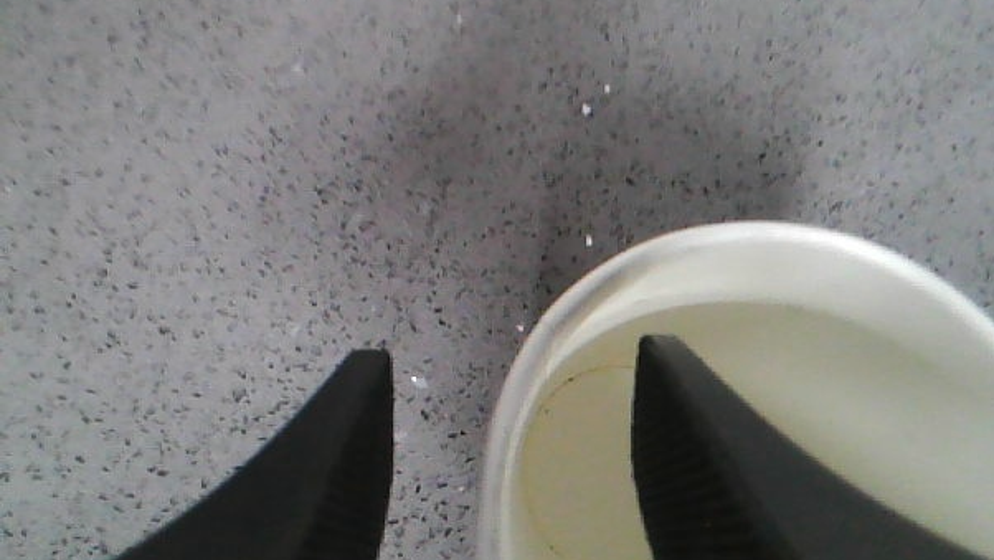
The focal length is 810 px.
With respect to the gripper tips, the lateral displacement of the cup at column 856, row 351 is 6.3 cm right.
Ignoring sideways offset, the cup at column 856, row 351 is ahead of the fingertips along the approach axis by 2.7 cm.
